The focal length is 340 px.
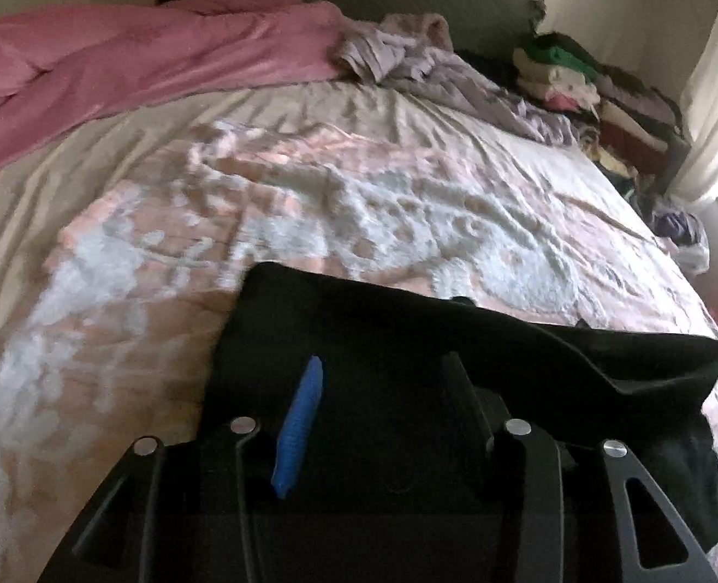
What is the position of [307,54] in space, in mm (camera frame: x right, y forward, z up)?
(-118, 587, 506)

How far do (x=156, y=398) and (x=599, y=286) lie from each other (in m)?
0.429

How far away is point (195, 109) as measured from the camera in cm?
42.5

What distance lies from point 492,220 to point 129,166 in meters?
0.410

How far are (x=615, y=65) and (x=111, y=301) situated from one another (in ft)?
9.106

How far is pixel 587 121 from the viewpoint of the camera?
1.138 m

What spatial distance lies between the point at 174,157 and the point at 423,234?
27.2 cm

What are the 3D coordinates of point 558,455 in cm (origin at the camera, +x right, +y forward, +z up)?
(4.4, 5.9, -3.7)

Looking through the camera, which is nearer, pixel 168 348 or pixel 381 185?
pixel 168 348

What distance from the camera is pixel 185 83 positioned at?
44.7 cm

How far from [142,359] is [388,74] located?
31.38 inches

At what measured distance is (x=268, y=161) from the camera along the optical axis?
30.7cm

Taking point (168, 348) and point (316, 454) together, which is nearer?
point (316, 454)

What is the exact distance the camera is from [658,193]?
113.8 cm

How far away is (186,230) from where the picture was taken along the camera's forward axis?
0.240 metres

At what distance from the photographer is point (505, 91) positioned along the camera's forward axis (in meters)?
0.748

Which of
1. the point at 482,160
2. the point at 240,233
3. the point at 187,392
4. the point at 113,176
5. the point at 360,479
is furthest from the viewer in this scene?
the point at 482,160

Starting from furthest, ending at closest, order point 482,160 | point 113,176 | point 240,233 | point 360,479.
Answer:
point 482,160
point 113,176
point 240,233
point 360,479

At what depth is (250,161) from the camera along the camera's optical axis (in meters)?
0.301

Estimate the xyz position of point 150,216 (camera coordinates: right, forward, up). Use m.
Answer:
(-0.178, 0.242, 0.062)

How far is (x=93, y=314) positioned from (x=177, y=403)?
0.290 ft

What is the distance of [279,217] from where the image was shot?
0.876ft

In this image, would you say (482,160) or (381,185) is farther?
(482,160)
